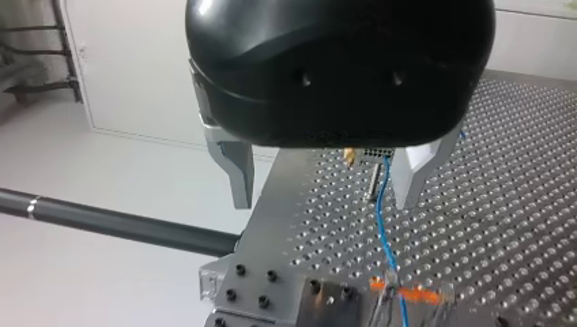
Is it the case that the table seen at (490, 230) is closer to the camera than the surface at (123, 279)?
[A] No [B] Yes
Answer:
[B]
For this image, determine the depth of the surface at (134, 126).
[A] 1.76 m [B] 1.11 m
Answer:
[A]
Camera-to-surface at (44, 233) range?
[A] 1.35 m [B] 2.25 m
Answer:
[A]
